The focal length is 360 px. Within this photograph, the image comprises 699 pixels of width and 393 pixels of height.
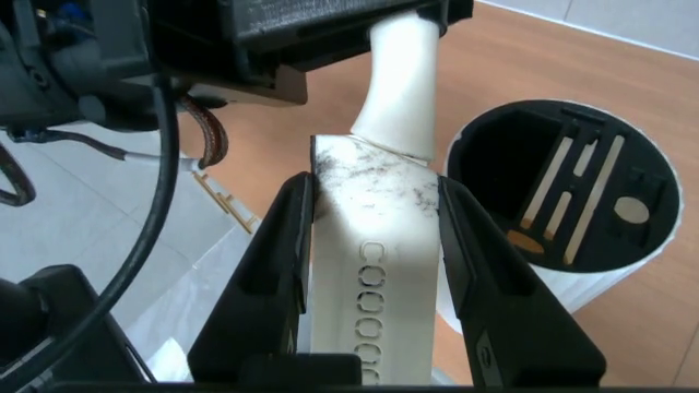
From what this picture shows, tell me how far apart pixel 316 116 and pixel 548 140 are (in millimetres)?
416

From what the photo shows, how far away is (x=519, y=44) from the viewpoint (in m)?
0.649

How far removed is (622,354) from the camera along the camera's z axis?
13.93 inches

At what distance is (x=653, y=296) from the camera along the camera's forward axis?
1.242 ft

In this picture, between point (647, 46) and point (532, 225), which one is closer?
point (532, 225)

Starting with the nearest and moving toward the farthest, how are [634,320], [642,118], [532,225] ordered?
[532,225] → [634,320] → [642,118]

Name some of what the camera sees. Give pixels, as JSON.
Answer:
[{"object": "wide speckled blade", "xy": [378, 236]}]

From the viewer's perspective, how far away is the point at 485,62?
0.631 meters

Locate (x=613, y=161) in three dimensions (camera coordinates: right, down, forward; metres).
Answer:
(0.182, -0.024, 0.242)

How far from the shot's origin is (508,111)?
0.870 feet

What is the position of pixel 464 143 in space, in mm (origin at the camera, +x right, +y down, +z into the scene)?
(83, -38, 254)

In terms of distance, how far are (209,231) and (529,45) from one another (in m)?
1.102

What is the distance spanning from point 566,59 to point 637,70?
0.103 m

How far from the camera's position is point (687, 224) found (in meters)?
0.413

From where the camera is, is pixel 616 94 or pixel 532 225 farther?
pixel 616 94

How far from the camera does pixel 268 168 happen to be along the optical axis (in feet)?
1.846

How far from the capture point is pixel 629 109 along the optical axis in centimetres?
52.2
